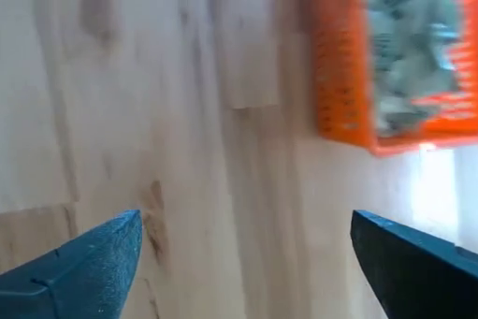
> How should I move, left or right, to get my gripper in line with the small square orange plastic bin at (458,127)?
right
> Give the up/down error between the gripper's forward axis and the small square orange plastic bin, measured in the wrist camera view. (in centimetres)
1.0 up
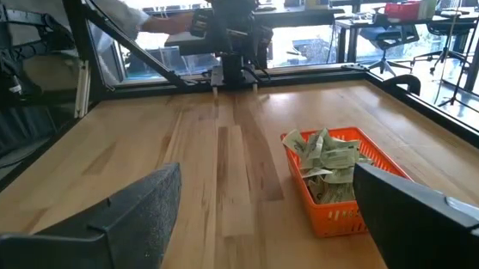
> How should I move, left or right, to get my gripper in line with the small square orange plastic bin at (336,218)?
right
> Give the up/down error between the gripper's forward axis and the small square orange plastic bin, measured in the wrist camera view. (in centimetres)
12.8 down
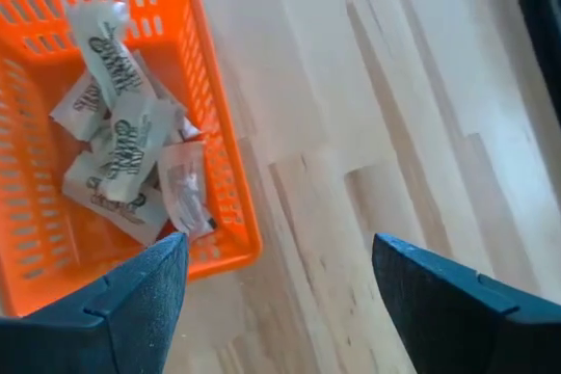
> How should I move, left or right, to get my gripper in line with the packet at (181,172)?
left
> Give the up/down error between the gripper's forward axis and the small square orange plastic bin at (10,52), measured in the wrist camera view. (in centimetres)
6.1 up
